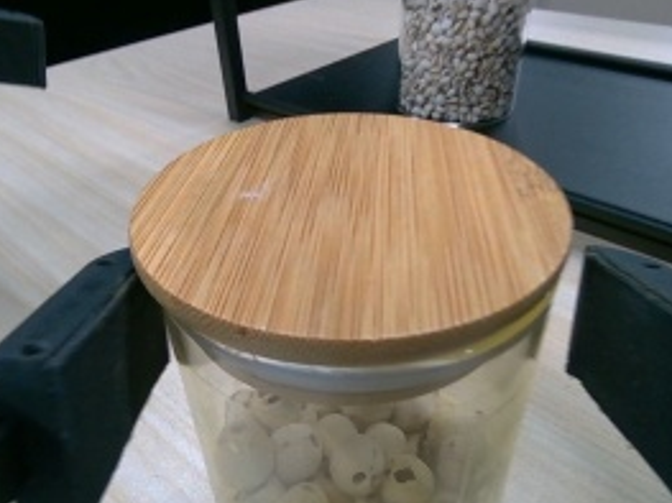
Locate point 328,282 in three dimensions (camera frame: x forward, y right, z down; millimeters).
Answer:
(70, -1, 4)

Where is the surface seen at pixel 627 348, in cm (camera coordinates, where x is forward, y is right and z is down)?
(8.4, 4.3, 1.4)

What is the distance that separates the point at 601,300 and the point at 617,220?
0.17 m

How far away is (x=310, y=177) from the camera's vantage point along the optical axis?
91 mm

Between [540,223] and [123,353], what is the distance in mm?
62

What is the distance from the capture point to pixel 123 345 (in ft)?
0.26

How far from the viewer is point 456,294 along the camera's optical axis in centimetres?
6.7

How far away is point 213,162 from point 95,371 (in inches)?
1.65

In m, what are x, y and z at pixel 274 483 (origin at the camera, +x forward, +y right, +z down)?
(0.079, -0.009, 0.033)

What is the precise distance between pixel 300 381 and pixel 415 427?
17 mm

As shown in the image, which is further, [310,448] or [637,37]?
[637,37]

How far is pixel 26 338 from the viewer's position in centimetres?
6.5

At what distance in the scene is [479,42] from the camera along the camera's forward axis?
11.22 inches

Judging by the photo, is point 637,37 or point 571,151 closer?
point 571,151

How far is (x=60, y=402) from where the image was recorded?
63 millimetres

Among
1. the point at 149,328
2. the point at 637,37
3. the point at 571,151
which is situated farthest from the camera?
the point at 637,37

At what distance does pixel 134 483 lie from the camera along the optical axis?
0.503 feet

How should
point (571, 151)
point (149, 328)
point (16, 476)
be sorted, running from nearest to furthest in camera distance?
point (16, 476) → point (149, 328) → point (571, 151)

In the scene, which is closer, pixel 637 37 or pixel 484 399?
pixel 484 399

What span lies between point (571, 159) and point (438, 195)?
21.7 centimetres

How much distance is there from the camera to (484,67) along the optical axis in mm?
293

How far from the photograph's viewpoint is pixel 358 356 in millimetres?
63
